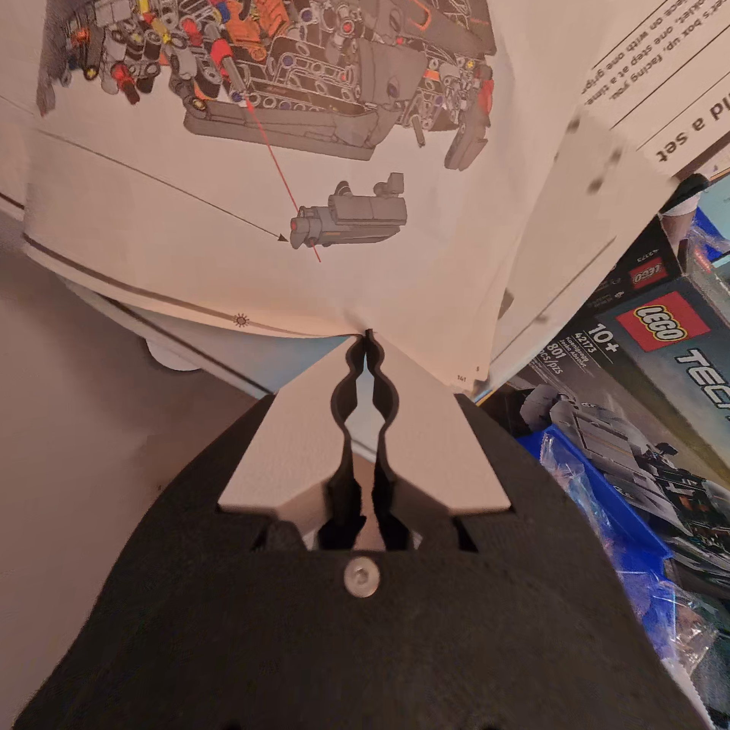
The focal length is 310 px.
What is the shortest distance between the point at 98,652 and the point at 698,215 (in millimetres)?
2102

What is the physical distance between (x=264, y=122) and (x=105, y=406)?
253 millimetres

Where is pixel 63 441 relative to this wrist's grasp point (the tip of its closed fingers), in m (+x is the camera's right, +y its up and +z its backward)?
(-0.230, -0.073, -0.081)

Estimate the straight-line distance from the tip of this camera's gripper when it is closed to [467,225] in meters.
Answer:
0.077

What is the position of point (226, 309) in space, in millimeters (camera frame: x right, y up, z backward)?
(-64, 25, -140)

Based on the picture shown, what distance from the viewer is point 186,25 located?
0.116 m

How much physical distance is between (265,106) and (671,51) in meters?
0.200

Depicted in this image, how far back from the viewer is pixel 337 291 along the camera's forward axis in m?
0.145

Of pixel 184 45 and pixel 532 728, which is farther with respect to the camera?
pixel 184 45

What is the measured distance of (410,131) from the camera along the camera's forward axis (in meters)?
0.138

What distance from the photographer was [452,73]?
5.45 inches

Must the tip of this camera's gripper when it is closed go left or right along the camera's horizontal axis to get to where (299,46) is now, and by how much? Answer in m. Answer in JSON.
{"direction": "left", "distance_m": 0.027}

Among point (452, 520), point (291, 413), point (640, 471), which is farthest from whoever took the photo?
point (640, 471)

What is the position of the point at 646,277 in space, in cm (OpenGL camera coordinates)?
(21.3, 6.6, -23.1)

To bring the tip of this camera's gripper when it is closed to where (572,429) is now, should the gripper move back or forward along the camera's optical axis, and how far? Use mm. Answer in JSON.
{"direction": "forward", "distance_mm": 184}

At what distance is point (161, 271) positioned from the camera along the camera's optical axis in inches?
5.30

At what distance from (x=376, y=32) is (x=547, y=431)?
1.184 feet

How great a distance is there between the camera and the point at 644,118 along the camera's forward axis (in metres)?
0.157

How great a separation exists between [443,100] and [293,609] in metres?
0.188

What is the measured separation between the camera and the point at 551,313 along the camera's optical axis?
7.33 inches

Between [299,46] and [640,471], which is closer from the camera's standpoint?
[299,46]

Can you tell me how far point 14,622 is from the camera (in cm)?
19.3

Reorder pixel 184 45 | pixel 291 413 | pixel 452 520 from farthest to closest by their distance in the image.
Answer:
pixel 184 45 → pixel 291 413 → pixel 452 520

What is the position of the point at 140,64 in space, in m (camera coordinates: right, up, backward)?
(-0.084, 0.113, -0.115)

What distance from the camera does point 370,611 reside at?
0.046 meters

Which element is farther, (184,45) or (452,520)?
(184,45)

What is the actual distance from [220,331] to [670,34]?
264 mm
